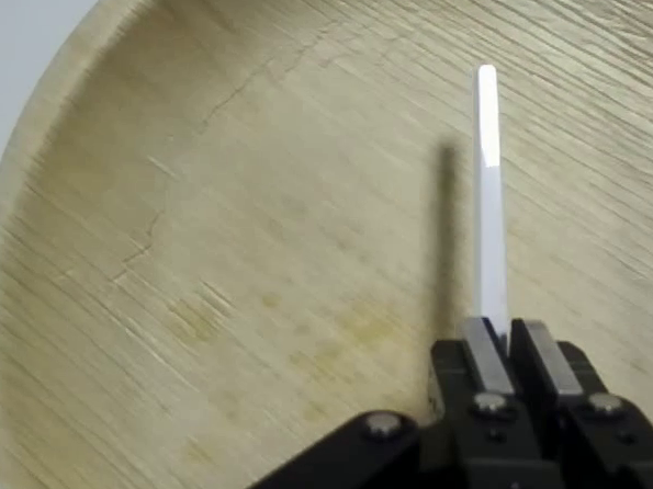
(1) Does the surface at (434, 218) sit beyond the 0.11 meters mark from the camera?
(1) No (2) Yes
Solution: (2) Yes
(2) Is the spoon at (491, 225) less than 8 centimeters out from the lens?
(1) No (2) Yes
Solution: (1) No
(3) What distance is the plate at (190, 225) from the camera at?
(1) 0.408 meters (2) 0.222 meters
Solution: (2) 0.222 meters
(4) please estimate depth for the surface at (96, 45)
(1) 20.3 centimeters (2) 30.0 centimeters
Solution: (1) 20.3 centimeters
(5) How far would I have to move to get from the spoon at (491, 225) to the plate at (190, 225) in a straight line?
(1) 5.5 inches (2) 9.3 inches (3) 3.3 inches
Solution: (3) 3.3 inches
